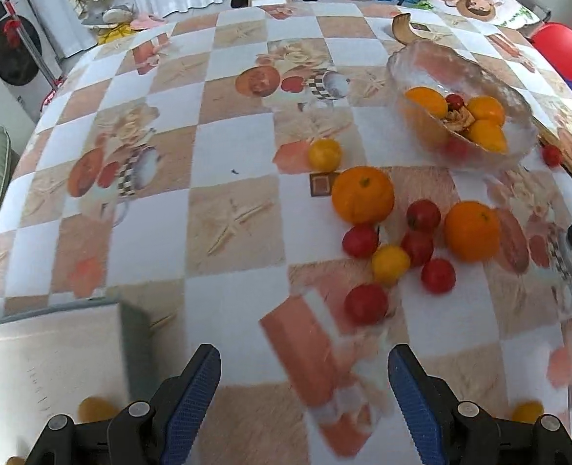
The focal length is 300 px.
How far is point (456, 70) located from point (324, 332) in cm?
25.0

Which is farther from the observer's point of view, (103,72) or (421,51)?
(103,72)

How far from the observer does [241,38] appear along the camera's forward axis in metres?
0.30

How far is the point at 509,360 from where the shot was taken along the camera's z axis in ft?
0.45

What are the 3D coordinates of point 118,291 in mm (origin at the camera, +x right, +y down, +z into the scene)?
(-112, 36, 176)

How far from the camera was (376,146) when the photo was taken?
213 mm

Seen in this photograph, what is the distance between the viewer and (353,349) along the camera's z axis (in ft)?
0.50

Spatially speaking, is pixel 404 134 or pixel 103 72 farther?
pixel 103 72

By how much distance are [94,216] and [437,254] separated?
0.820 ft

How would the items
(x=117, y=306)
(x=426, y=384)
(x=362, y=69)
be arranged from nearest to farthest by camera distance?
(x=426, y=384) → (x=117, y=306) → (x=362, y=69)

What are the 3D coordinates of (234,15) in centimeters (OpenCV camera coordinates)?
(-7.4, -30.1, 33.3)

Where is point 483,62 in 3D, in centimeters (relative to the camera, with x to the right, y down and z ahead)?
(24.3, -22.8, 27.8)

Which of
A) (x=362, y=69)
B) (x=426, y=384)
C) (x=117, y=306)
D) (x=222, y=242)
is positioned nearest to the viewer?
(x=426, y=384)

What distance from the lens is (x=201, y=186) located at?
0.21 metres

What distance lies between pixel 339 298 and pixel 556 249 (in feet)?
0.61

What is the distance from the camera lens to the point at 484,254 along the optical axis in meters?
0.15

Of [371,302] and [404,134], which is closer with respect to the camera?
[371,302]

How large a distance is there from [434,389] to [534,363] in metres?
0.14

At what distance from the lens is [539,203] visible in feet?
0.61

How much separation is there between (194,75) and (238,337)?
0.846 ft

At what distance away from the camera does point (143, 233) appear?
19.3cm

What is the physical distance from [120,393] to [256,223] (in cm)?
13.6

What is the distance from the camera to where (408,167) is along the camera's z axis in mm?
203
